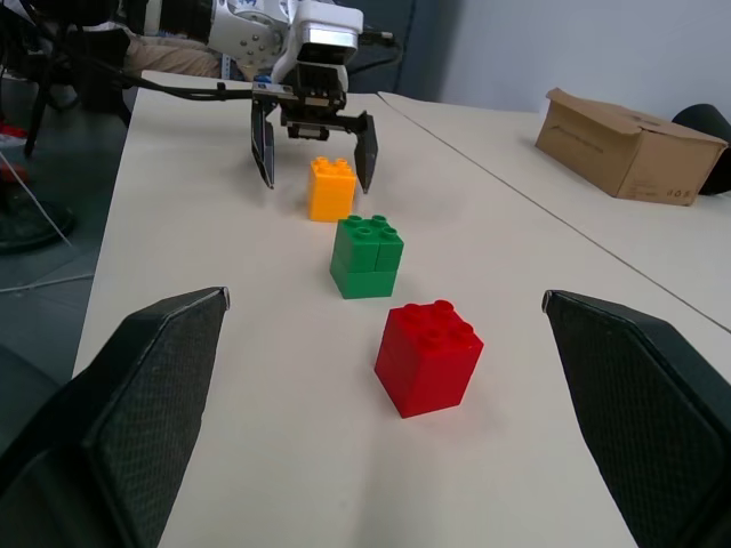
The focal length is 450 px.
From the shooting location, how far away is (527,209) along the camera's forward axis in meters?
0.43

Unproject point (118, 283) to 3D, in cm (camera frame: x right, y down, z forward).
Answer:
(-12.7, 0.7, 23.4)

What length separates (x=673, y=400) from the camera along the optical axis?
0.06m

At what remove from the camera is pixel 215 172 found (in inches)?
14.83

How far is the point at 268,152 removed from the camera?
13.66 inches

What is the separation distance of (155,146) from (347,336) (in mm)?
286

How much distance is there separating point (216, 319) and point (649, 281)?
0.35 meters

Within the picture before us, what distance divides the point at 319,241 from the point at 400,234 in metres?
0.07

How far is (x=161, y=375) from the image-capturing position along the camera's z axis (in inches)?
2.66

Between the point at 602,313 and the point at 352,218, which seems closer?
the point at 602,313

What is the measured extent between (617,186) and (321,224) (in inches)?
15.27

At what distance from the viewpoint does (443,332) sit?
18.6 cm

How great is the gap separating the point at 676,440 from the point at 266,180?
0.32 meters

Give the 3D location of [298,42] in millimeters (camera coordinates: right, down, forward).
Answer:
(-42, -153, 302)

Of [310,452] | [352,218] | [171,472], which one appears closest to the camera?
[171,472]

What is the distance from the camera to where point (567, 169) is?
1.962 ft

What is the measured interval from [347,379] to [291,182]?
22.9 centimetres

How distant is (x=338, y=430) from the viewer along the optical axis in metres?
0.18

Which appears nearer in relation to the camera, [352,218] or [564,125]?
[352,218]

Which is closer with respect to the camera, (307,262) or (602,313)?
(602,313)

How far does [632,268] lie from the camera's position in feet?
1.18

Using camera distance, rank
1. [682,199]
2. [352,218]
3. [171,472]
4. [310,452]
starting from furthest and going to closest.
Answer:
1. [682,199]
2. [352,218]
3. [310,452]
4. [171,472]

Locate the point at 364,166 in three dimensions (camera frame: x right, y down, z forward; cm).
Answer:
(0.3, -8.2, 35.7)
